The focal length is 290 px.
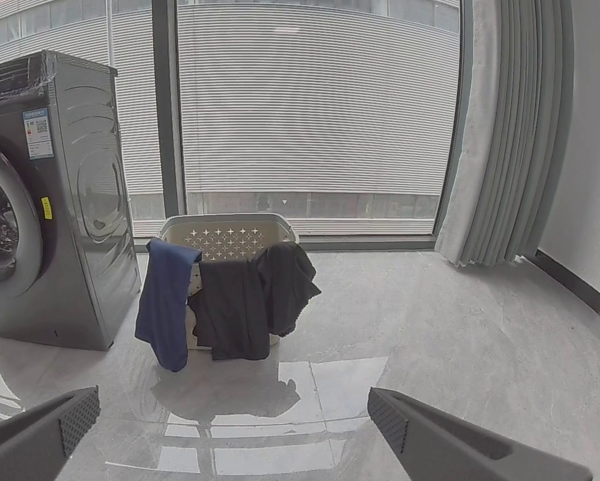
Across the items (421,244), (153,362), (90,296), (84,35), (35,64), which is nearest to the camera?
(35,64)

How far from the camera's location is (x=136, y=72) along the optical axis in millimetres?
1022

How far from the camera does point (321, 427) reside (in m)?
0.636

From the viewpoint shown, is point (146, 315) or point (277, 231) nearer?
point (146, 315)

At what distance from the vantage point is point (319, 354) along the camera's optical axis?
864mm

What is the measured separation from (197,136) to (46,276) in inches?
35.80

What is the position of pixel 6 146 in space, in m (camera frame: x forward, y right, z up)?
(0.417, -0.637, 0.224)

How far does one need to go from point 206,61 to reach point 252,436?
138.3 cm

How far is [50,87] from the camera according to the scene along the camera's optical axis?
0.412 meters

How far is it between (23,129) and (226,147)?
927 millimetres

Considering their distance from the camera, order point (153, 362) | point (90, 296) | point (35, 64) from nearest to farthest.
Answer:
point (35, 64), point (90, 296), point (153, 362)

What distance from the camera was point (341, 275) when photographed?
4.317ft

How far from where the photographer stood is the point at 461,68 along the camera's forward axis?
136.2cm

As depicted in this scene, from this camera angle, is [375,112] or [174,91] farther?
[375,112]

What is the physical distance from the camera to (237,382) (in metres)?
0.723

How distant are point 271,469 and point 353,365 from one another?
395 mm

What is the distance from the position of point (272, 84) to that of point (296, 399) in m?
1.234

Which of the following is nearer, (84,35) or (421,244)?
(84,35)

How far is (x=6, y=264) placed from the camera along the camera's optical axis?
53.3 centimetres

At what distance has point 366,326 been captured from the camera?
1.012 m

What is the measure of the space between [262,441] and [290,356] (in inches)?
11.26

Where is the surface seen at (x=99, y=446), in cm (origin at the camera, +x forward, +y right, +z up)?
(46.2, -42.4, -47.7)

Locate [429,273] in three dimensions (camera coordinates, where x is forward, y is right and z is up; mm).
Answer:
(1404, 635, -158)
